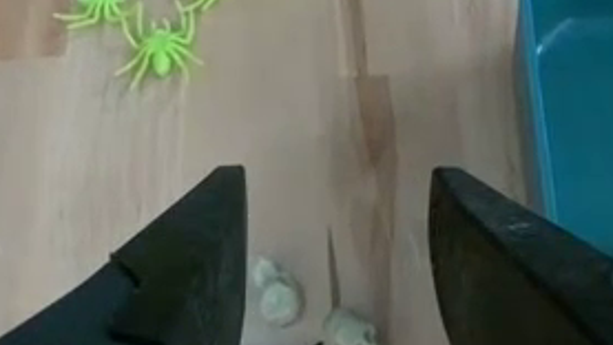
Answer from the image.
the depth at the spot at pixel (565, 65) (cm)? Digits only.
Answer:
22.3
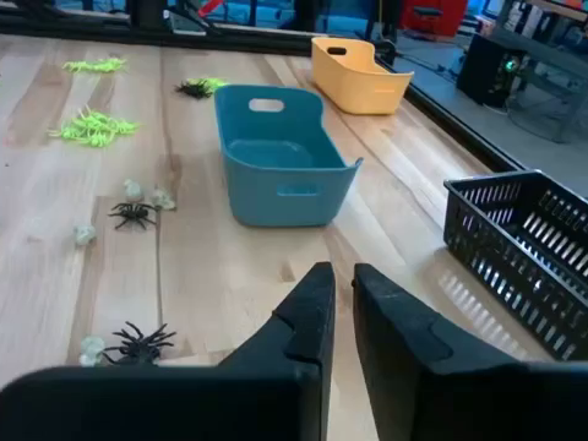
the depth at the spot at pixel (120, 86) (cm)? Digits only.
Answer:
54.6
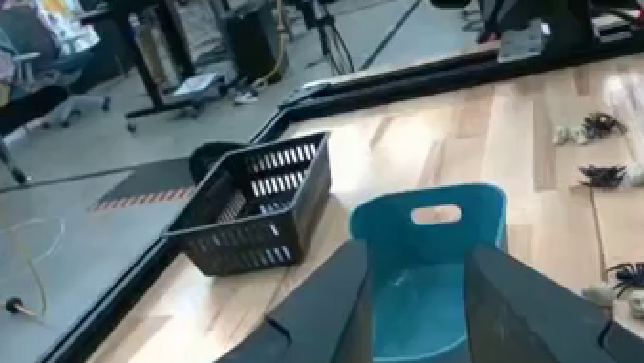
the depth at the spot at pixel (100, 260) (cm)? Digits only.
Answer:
282.2
